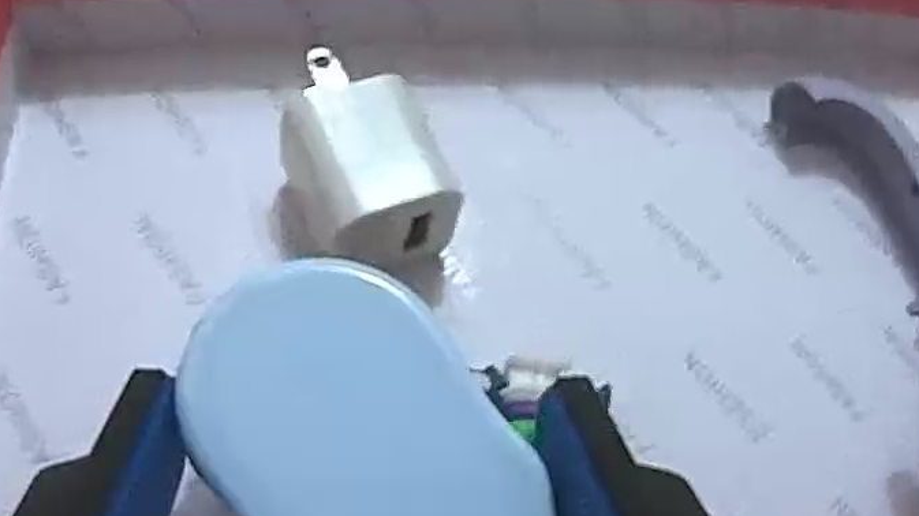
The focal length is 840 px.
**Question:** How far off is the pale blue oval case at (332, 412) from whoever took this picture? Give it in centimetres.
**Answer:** Close to 11 centimetres.

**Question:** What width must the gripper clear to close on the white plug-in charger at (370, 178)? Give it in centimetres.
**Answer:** Probably around 3 centimetres.

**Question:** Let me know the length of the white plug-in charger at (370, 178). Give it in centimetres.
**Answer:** Around 5 centimetres, longest side.

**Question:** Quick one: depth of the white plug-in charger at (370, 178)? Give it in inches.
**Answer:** Looks like 6 inches.

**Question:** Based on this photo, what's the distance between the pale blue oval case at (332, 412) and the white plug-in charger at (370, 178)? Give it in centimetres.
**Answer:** Best guess: 5 centimetres.

